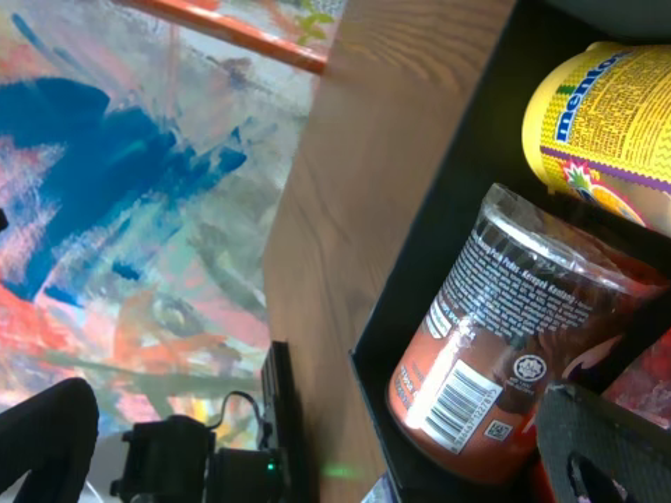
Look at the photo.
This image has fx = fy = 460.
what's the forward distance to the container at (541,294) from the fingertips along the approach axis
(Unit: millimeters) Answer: 60 mm
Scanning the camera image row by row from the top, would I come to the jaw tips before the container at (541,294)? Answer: no
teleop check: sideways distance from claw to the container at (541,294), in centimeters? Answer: right: 7.6 cm
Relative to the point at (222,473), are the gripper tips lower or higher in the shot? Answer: higher
